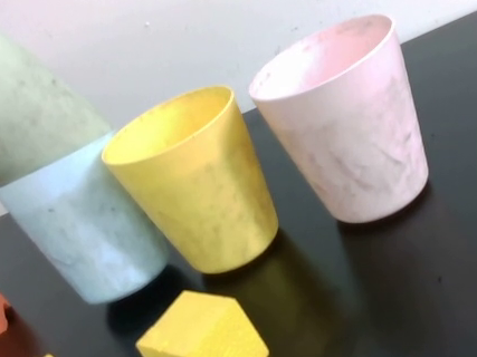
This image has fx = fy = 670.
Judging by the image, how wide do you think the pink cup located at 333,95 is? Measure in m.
0.059 meters
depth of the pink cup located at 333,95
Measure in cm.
27.2 centimeters
